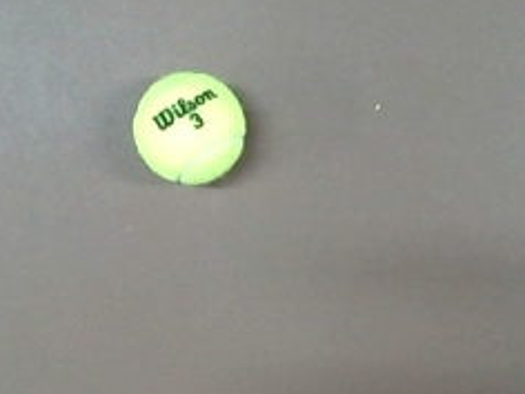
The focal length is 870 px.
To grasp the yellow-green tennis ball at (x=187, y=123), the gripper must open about 6.7 cm.
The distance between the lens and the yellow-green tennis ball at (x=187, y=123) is 51.1 cm.
